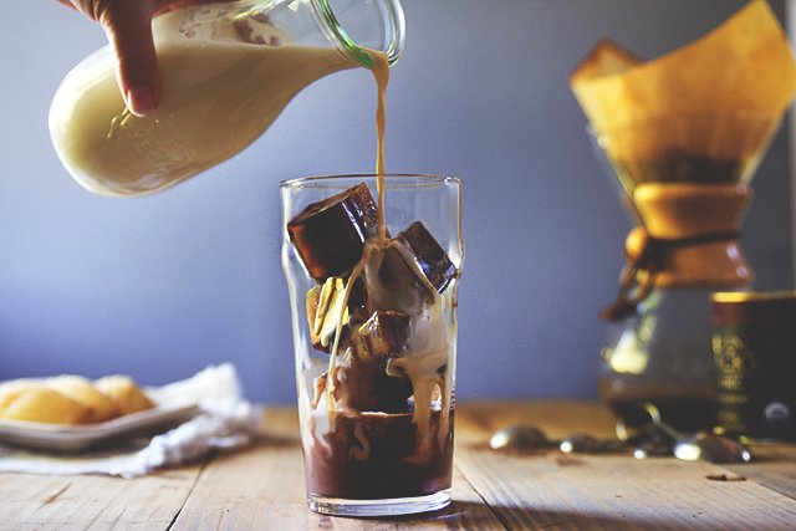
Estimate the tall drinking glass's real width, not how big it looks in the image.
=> 7.7 centimetres
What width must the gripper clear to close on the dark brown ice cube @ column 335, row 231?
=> 3.5 centimetres
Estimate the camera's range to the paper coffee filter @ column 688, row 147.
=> 103.3 centimetres
